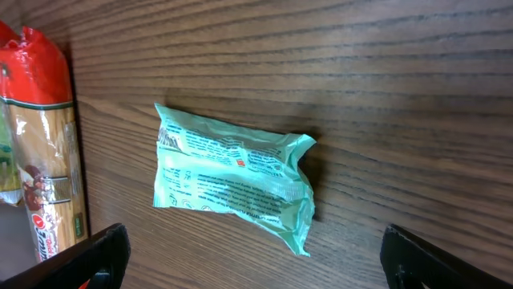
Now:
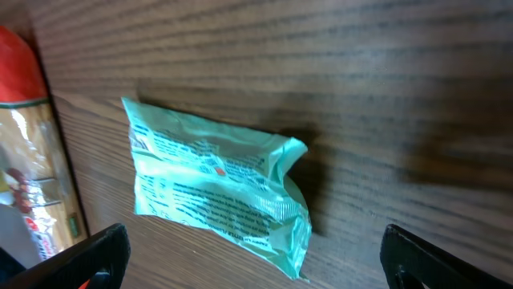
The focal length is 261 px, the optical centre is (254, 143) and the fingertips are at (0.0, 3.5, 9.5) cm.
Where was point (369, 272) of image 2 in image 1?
[357, 250]
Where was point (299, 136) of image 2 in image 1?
[308, 133]
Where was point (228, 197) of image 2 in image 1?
[246, 185]
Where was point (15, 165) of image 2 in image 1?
[34, 163]
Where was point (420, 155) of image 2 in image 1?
[396, 151]
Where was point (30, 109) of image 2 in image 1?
[57, 111]
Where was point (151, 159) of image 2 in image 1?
[178, 154]
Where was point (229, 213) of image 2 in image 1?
[247, 198]
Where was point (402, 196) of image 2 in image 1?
[383, 183]
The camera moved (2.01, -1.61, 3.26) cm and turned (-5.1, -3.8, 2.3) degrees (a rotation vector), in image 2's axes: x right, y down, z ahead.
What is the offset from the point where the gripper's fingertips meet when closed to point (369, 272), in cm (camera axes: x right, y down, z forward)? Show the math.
Match in image 1: (357, 250)
Lens distortion: small
Without the rotation = (357, 250) rotated by (5.1, 3.8, -2.3) degrees = (378, 222)
Parallax in y = 222 - 272 = -50 px
Pixels from centre = 222 - 143 = 79 px
Depth = (focal length * move down - pixels from centre * move ahead) / parallax = (261 * (-1.61) - 79 * 3.26) / (-50) = (-420.21 - 257.54) / (-50) = -677.75 / (-50) = 13.6 cm
Right of the camera = (x - centre x) * depth / focal length = (369 - 254) * 13.6 / 261 = 6.0 cm
Down from the camera = (y - centre y) * depth / focal length = (272 - 143) * 13.6 / 261 = 6.7 cm
Offset = (right, down, depth) - fingertips = (6.0, 6.7, 13.6) - (0.0, 3.5, 9.5) = (6.0, 3.2, 4.1) cm
Is that point where the fingertips would close? no
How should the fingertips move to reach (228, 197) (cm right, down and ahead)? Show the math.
Match in image 1: (246, 185)
Lens distortion: small
Without the rotation = (246, 185) rotated by (5.1, 3.8, -2.3) degrees = (265, 161)
Parallax in x = 265 - 228 = 37 px
Pixels from centre = 265 - 254 = 11 px
Depth = (focal length * move right - pixels from centre * move ahead) / parallax = (261 * 2.01 - 11 * 3.26) / 37 = (524.61 - 35.86) / 37 = 488.75 / 37 = 13.2 cm
Right of the camera = (x - centre x) * depth / focal length = (228 - 254) * 13.2 / 261 = -1.3 cm
Down from the camera = (y - centre y) * depth / focal length = (197 - 143) * 13.2 / 261 = 2.7 cm
Offset = (right, down, depth) - fingertips = (-1.3, 2.7, 13.2) - (0.0, 3.5, 9.5) = (-1.3, -0.8, 3.7) cm
Is that point where the fingertips would close? no
